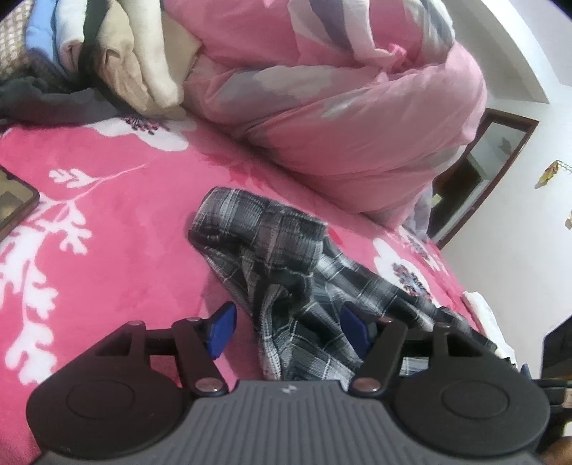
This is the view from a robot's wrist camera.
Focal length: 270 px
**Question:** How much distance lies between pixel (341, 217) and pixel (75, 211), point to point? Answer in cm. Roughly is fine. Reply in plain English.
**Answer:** They're about 47 cm apart.

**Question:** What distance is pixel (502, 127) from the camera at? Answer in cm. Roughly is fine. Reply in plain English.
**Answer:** The camera is 200 cm from pixel (502, 127).

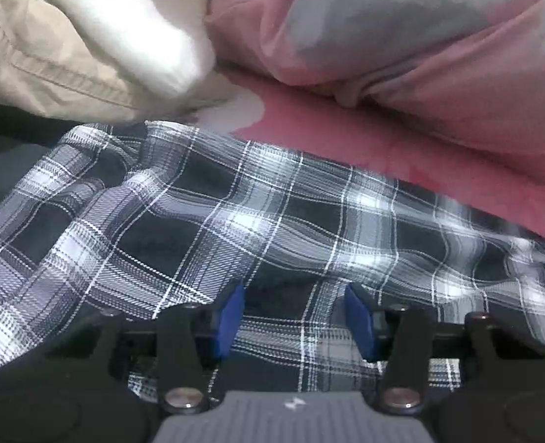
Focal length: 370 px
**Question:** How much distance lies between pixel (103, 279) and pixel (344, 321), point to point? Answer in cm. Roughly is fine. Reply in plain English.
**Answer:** They're about 10 cm apart.

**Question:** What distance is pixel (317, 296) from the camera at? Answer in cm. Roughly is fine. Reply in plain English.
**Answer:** The camera is 16 cm from pixel (317, 296).

